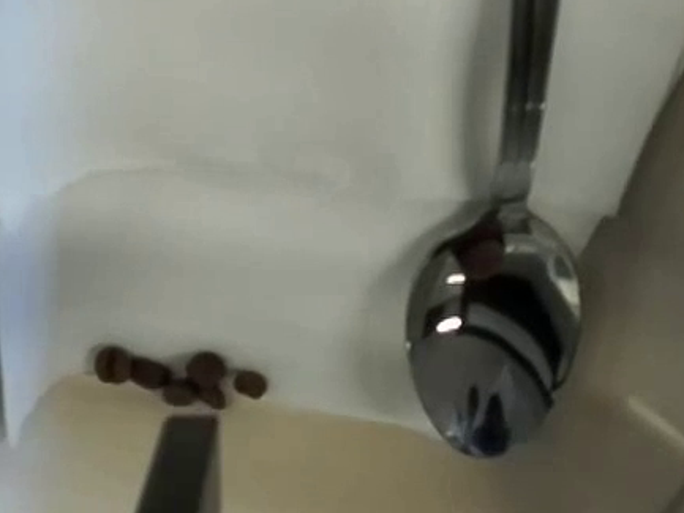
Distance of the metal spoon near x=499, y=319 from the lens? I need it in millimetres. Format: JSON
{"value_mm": 228}

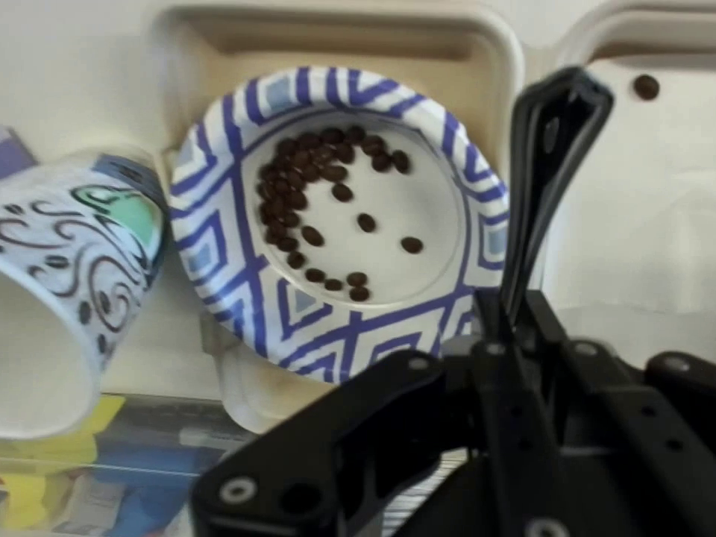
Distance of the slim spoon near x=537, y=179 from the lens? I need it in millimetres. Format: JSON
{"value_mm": 138}

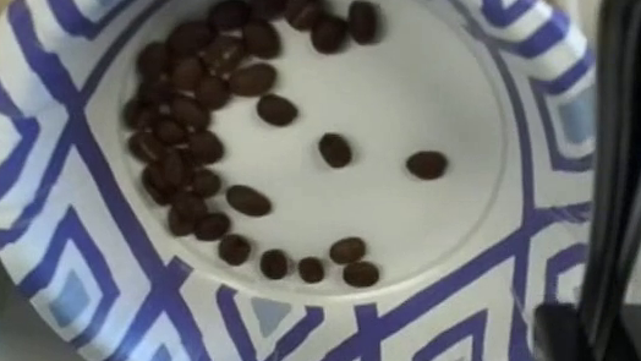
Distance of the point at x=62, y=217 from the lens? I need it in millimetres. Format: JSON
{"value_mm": 225}

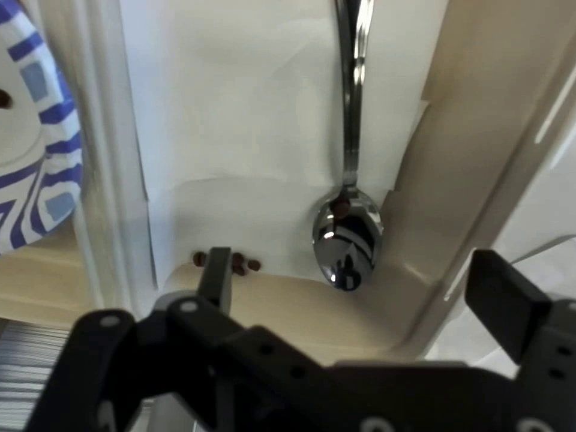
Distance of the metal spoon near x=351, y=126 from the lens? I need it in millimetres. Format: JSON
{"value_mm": 191}

